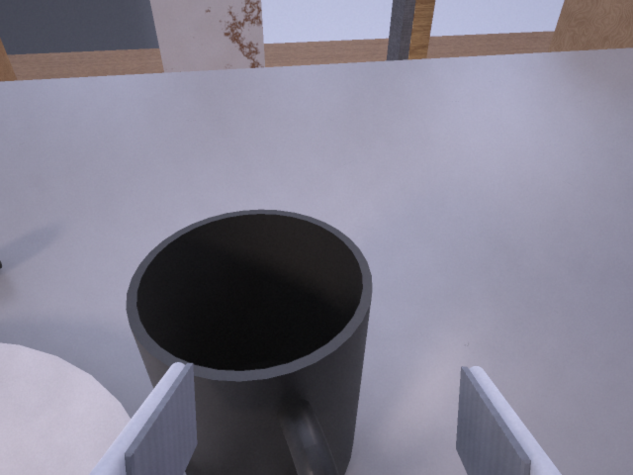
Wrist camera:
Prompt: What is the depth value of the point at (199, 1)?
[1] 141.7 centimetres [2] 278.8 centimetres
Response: [1] 141.7 centimetres

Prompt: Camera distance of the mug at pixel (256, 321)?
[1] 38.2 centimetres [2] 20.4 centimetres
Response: [2] 20.4 centimetres

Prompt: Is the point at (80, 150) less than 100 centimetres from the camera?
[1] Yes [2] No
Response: [1] Yes

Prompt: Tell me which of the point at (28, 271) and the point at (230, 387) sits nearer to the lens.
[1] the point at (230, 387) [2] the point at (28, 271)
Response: [1] the point at (230, 387)

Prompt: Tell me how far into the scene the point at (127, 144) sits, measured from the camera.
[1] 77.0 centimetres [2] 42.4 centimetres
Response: [2] 42.4 centimetres

